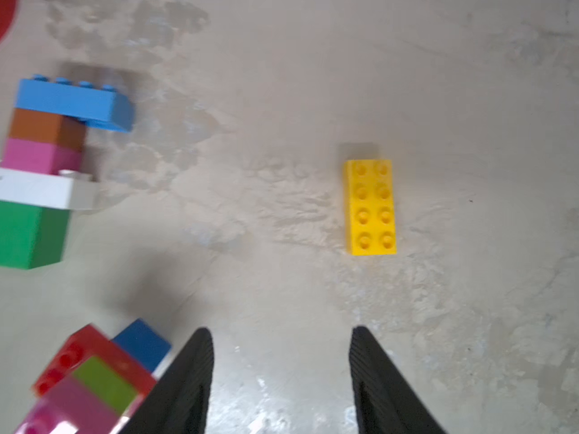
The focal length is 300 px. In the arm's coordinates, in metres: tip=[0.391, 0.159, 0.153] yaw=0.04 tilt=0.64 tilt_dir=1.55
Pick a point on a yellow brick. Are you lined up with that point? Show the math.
Yellow brick: pixel (368, 204)
Spot straight below the gripper: (274, 280)
Offset right in the image ~ 0.067 m
Offset up in the image ~ 0.053 m
Image right, in the arm's axes = (cos(yaw), sin(yaw)) = (cos(0.04), sin(0.04)) = (0.999, 0.040)
Image up, in the arm's axes = (-sin(yaw), cos(yaw)) = (-0.040, 0.999)
Move = offset right * image right + offset up * image up = 0.067 * (0.999, 0.040) + 0.053 * (-0.040, 0.999) = (0.065, 0.056) m
New position = tip + move = (0.391, 0.159) + (0.065, 0.056) = (0.456, 0.215) m
Distance to move = sqrt(0.065**2 + 0.056**2) = 0.086 m
Lined up (within 0.02 m)? 0.086 >= 0.02, so no
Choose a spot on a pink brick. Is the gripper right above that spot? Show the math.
Pink brick: pixel (42, 157)
Spot straight below the gripper: (274, 280)
Offset right in the image ~ -0.158 m
Offset up in the image ~ 0.078 m
Image right, in the arm's axes = (cos(yaw), sin(yaw)) = (cos(0.04), sin(0.04)) = (0.999, 0.040)
Image up, in the arm's axes = (-sin(yaw), cos(yaw)) = (-0.040, 0.999)
Move = offset right * image right + offset up * image up = -0.158 * (0.999, 0.040) + 0.078 * (-0.040, 0.999) = (-0.161, 0.072) m
New position = tip + move = (0.391, 0.159) + (-0.161, 0.072) = (0.230, 0.231) m
Distance to move = sqrt((-0.161)**2 + 0.072**2) = 0.176 m
Lined up (within 0.02 m)? 0.176 >= 0.02, so no
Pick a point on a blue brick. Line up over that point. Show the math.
Blue brick: pixel (144, 344)
Spot straight below the gripper: (274, 280)
Offset right in the image ~ -0.090 m
Offset up in the image ~ -0.037 m
Image right, in the arm's axes = (cos(yaw), sin(yaw)) = (cos(0.04), sin(0.04)) = (0.999, 0.040)
Image up, in the arm's axes = (-sin(yaw), cos(yaw)) = (-0.040, 0.999)
Move = offset right * image right + offset up * image up = -0.090 * (0.999, 0.040) + (-0.037) * (-0.040, 0.999) = (-0.088, -0.041) m
New position = tip + move = (0.391, 0.159) + (-0.088, -0.041) = (0.303, 0.118) m
Distance to move = sqrt((-0.088)**2 + (-0.041)**2) = 0.097 m
Lined up to begin with (within 0.02 m)? 0.097 >= 0.02, so no
